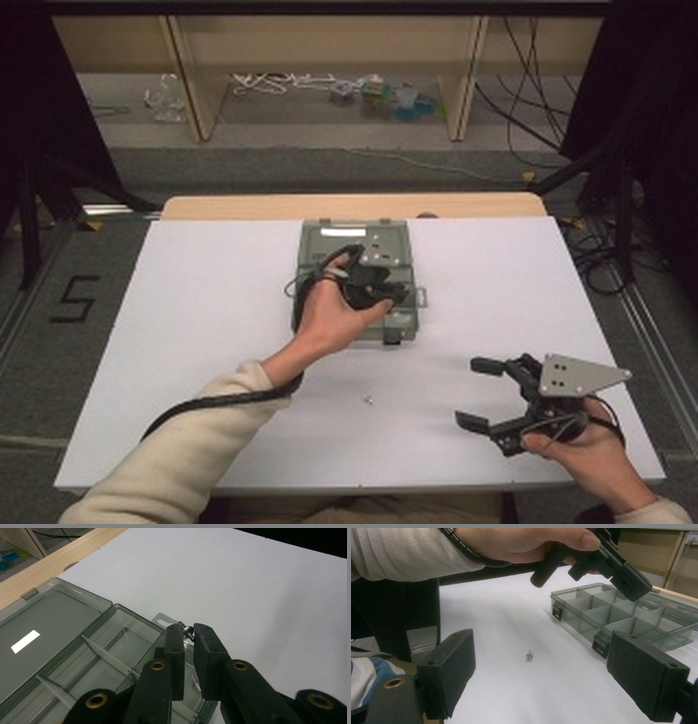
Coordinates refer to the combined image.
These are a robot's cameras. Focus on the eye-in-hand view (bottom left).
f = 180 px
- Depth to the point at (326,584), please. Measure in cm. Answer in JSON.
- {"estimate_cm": 26.6}
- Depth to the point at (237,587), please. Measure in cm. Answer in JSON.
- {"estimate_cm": 26.3}
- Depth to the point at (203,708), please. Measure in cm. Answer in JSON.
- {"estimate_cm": 13.8}
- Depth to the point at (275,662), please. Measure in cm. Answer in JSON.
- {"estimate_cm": 19.8}
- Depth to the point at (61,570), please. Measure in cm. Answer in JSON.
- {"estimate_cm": 31.4}
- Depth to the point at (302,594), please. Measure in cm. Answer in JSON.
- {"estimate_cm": 25.5}
